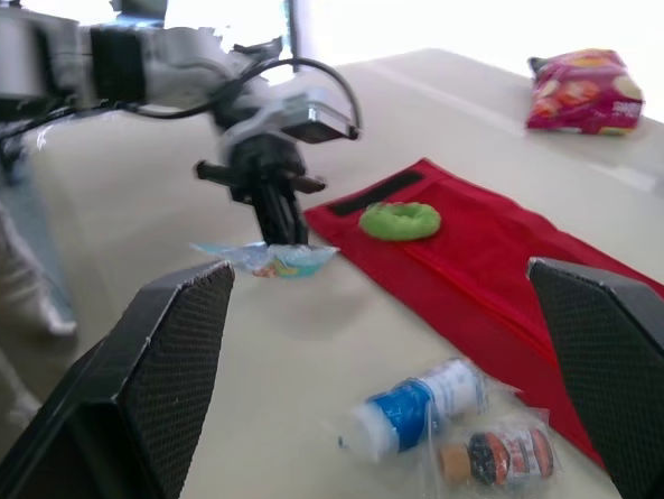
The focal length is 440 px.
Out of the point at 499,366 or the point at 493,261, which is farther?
the point at 493,261

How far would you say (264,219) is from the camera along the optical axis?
1.167 ft

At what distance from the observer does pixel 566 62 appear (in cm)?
64.6

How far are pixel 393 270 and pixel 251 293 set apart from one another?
12.7 cm

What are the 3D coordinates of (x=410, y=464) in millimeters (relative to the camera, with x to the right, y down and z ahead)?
(46, 127, 254)

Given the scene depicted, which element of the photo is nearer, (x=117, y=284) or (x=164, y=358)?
(x=164, y=358)

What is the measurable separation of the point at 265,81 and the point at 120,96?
11.7 centimetres

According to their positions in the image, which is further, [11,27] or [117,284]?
[117,284]

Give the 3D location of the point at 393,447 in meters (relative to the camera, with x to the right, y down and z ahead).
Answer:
(0.036, 0.116, 0.252)

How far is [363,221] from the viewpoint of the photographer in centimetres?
42.7

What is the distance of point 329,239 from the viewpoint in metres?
0.432

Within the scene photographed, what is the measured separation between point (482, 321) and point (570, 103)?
17.04 inches

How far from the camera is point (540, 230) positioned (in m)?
0.433

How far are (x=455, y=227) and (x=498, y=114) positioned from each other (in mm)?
351

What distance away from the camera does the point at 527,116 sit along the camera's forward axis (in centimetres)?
69.8

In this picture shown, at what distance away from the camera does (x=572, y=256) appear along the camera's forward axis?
40.1cm

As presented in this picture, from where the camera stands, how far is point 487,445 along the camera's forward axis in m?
0.250

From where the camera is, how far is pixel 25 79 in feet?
0.946

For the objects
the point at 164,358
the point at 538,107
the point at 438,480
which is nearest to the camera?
the point at 164,358

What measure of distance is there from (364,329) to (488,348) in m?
0.093

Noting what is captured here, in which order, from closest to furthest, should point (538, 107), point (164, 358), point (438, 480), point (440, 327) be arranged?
1. point (164, 358)
2. point (438, 480)
3. point (440, 327)
4. point (538, 107)

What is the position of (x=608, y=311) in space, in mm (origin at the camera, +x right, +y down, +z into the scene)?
(46, 10, 72)
